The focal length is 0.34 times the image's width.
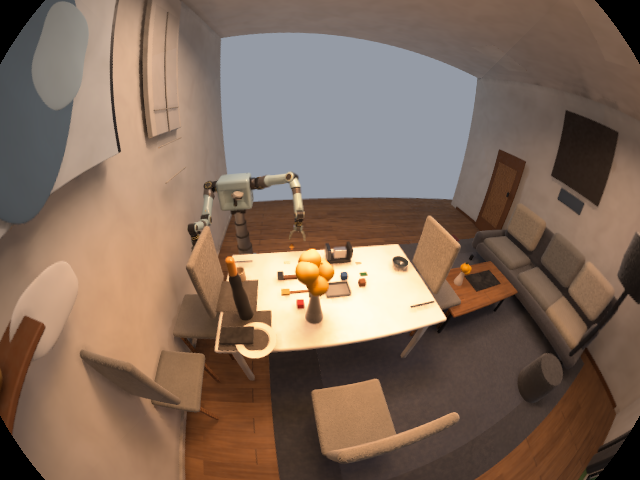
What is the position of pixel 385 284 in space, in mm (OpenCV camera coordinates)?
(512, 348, 1646)

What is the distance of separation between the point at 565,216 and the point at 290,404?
4.490 metres

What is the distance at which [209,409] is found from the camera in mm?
1298

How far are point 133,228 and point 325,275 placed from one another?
129.9cm

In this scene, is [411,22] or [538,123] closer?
[411,22]

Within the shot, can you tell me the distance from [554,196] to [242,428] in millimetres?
5043

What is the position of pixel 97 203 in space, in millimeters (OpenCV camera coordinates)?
(-1197, -196, 737)

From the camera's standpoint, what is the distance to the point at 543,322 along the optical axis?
1.546m

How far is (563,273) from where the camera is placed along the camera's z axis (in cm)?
160.5

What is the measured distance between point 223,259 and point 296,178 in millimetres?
1849

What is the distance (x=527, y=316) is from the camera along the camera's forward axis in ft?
6.567

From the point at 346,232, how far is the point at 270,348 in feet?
8.744

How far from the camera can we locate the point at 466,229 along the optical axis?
154.50 inches

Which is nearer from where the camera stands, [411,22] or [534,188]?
[411,22]

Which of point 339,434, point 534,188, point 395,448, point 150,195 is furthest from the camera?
point 534,188

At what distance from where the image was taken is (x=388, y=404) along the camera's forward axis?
1425 mm

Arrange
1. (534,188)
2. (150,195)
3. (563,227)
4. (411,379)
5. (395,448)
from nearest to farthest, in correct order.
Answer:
(395,448) → (150,195) → (411,379) → (563,227) → (534,188)

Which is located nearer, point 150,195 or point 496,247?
point 150,195

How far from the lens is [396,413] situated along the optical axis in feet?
4.423

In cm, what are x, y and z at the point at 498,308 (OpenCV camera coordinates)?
(242.3, 93.0, 219.5)

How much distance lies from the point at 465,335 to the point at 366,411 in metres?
1.625

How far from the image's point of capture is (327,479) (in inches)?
35.54

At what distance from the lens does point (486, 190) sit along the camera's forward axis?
368.9 cm
